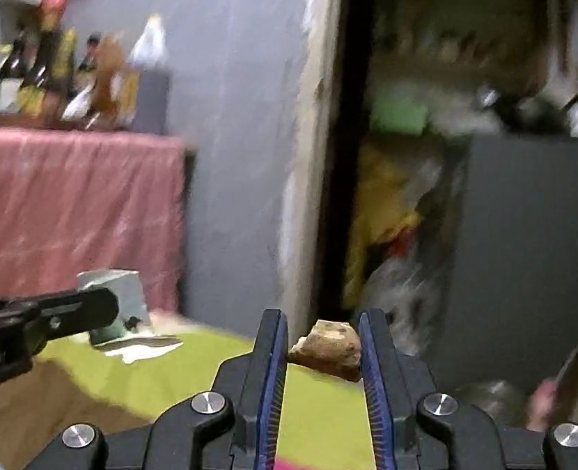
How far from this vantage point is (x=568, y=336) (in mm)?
1033

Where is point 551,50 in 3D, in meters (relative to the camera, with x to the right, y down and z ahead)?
(1.219, -0.854, 1.590)

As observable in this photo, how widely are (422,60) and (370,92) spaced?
12.02 inches

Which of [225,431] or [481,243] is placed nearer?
[225,431]

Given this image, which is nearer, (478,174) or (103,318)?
(103,318)

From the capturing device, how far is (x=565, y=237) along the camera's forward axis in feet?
3.316

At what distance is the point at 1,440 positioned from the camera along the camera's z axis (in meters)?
0.257

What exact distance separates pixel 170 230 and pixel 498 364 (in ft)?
3.190

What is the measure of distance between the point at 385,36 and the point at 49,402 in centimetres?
202.9

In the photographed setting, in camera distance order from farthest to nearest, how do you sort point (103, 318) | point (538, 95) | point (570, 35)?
1. point (570, 35)
2. point (538, 95)
3. point (103, 318)

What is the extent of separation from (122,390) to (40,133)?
334mm

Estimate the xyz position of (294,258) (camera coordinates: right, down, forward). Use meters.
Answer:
(0.012, 0.047, 0.860)

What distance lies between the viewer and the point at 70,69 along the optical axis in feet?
2.837

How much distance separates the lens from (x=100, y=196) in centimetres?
59.2

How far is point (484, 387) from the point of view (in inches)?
41.58

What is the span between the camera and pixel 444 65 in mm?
1839

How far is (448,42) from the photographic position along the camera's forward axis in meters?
1.814

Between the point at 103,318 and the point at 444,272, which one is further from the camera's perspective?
the point at 444,272

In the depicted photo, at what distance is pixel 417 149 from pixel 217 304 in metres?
1.313

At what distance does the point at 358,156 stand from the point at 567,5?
47.95 inches

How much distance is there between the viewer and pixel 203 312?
92.4 cm

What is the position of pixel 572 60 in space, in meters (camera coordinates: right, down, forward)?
(1.180, -0.718, 1.391)

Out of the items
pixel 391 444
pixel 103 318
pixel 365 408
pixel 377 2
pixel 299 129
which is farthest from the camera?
pixel 377 2
